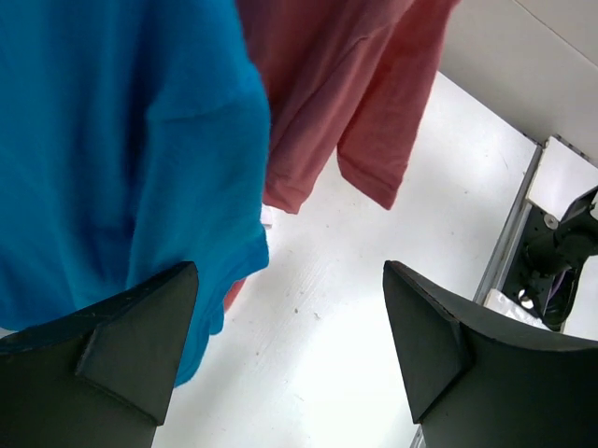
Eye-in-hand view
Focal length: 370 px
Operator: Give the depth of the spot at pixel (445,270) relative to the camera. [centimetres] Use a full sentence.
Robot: The range from the camera to the spot at pixel (445,270) is 54.6 cm.
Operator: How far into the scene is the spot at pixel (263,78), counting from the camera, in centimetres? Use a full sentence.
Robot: The camera sees the spot at pixel (263,78) at a depth of 22.8 cm.
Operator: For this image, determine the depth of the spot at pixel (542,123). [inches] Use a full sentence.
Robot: Seen from the camera, the spot at pixel (542,123) lies at a depth of 28.9 in.
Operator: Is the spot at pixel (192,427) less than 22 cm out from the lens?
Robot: No
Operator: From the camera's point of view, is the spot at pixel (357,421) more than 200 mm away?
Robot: Yes
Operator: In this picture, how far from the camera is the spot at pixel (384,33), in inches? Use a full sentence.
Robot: The distance from the camera to the spot at pixel (384,33) is 7.1 in.
